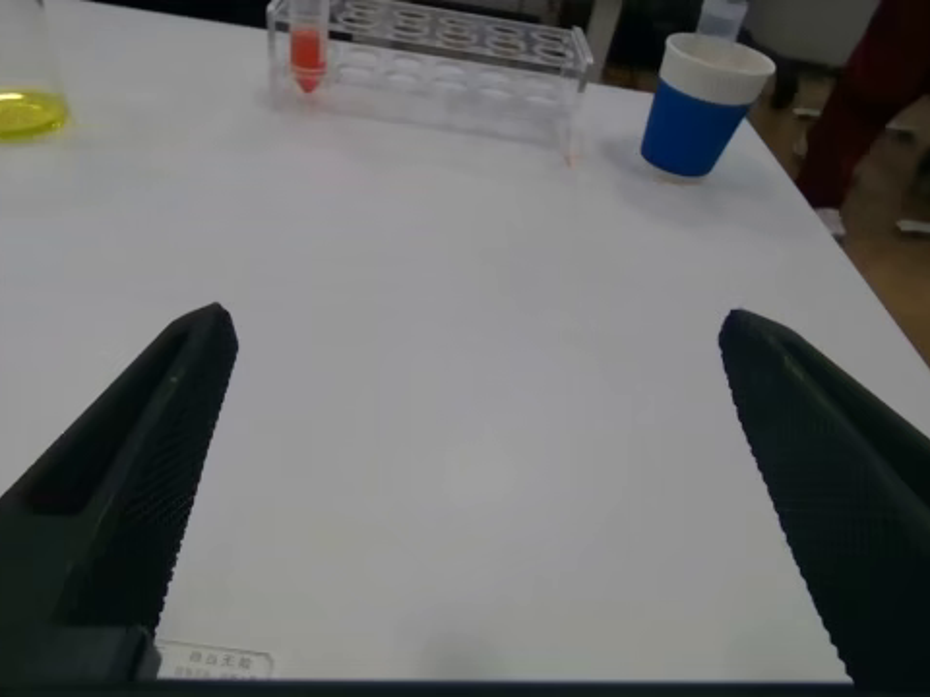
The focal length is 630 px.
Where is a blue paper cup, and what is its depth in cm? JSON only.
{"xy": [713, 70], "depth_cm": 43.4}
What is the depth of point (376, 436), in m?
0.282
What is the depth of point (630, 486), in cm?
28.2
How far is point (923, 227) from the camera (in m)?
2.052
